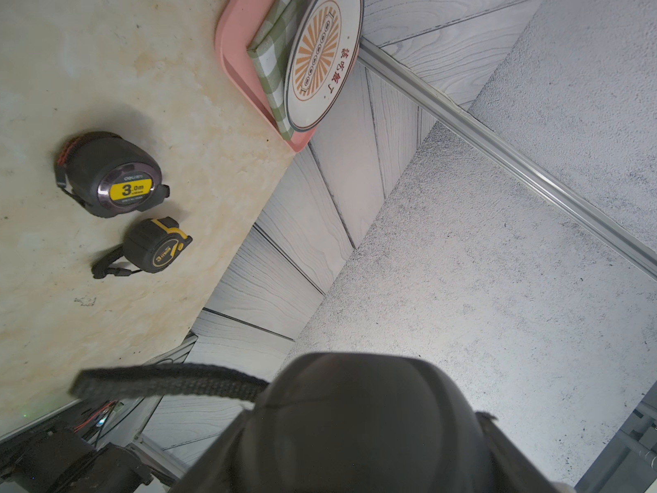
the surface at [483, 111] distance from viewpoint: 20.9 in.
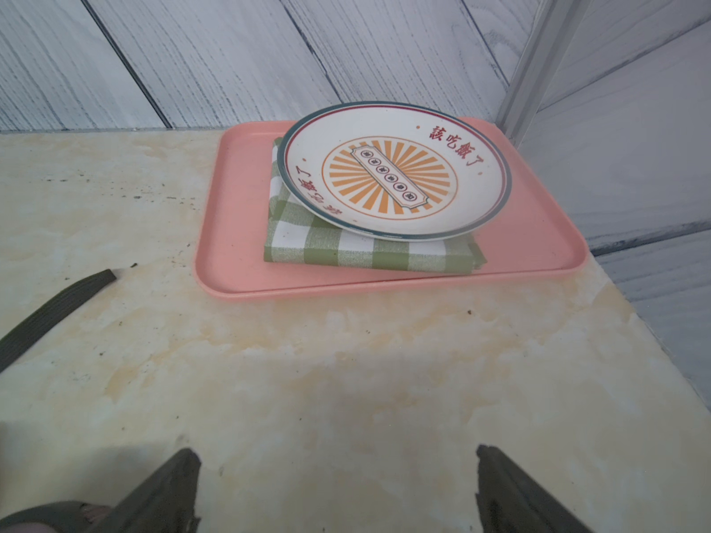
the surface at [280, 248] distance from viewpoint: 8.3 in.
